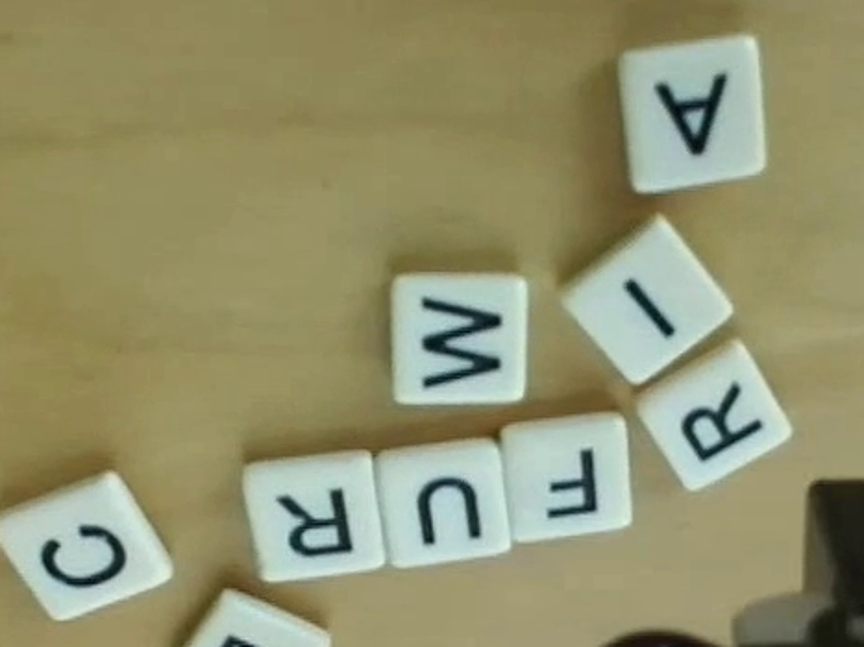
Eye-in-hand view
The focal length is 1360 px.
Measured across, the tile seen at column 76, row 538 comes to 2 cm.
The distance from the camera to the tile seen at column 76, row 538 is 19 cm.
